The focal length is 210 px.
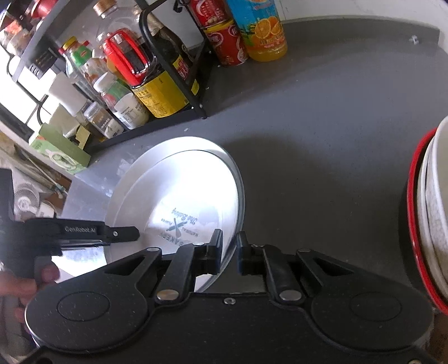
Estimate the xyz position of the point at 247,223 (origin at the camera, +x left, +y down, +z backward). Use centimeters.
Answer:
(-1.9, 4.3, -22.8)

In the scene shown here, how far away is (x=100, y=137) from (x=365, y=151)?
0.520 metres

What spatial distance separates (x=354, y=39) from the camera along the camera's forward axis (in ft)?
0.974

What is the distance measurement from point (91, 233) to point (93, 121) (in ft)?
0.989

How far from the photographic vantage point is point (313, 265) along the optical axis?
0.233ft

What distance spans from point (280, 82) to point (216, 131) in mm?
136

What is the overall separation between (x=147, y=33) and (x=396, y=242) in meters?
0.368

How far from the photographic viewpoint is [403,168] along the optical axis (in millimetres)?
181

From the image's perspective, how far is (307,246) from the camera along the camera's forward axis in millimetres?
194

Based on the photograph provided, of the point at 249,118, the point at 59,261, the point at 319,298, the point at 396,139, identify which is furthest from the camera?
the point at 59,261

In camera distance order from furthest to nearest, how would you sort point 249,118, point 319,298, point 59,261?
point 59,261
point 249,118
point 319,298

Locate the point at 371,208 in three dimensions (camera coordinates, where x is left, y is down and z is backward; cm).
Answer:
(-14.8, 2.5, -18.2)

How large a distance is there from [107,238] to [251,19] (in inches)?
14.66

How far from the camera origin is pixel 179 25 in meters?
0.338

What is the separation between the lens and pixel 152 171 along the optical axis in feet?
0.789

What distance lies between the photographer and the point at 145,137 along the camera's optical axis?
37.3cm

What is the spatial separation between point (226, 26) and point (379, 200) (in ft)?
1.195

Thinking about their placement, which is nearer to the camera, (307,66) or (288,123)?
(288,123)

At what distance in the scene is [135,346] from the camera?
34mm

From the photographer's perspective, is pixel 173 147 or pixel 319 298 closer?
pixel 319 298

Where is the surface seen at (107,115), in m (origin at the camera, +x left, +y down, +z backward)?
(0.259, -0.146, -0.364)

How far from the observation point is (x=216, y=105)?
0.334m
